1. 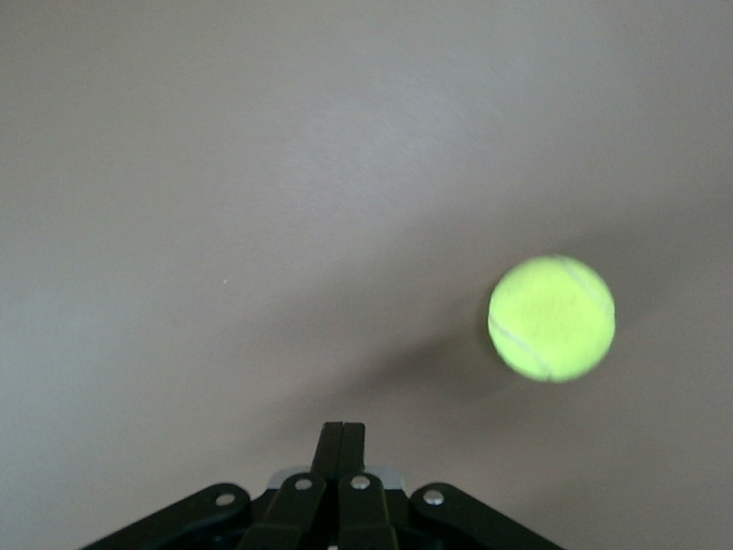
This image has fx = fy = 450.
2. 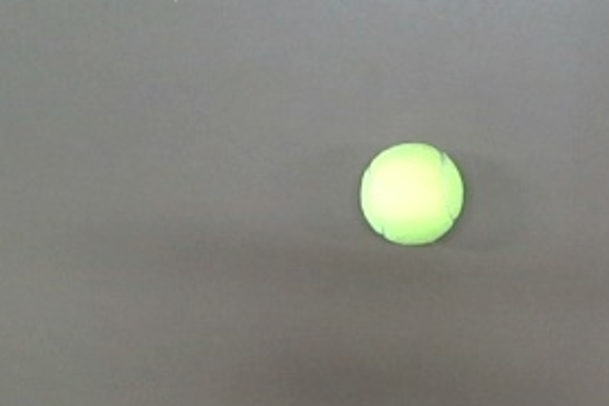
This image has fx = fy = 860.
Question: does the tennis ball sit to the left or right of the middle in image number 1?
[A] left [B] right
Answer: [B]

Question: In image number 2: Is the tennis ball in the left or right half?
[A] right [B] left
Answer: [A]

